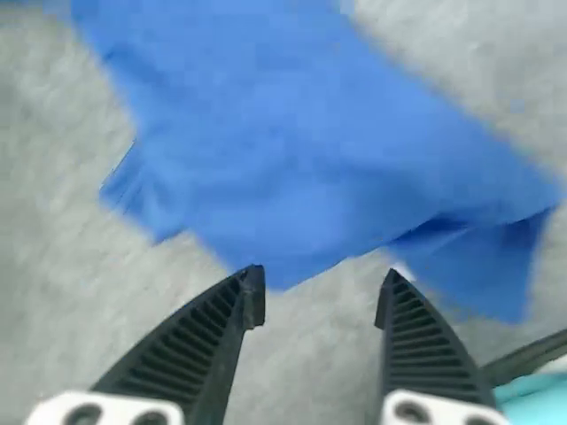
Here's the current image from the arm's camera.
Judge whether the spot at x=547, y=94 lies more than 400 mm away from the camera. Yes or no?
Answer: no
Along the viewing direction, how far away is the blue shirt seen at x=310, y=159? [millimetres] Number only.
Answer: 223
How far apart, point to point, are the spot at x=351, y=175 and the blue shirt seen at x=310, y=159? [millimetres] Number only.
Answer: 25
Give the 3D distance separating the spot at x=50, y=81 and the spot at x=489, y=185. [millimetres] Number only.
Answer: 244
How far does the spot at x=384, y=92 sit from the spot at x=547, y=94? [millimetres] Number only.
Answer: 93
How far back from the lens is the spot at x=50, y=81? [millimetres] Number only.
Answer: 203
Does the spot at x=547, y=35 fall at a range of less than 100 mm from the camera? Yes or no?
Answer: no
